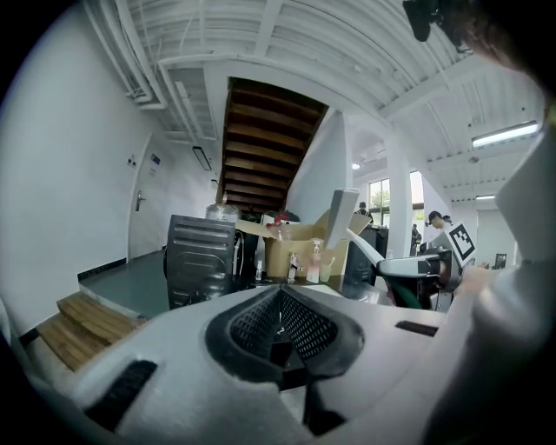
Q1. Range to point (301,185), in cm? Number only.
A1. 229.2

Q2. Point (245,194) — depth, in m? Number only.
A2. 2.777

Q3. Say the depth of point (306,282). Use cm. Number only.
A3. 73.1

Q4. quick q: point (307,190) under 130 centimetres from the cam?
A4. nope

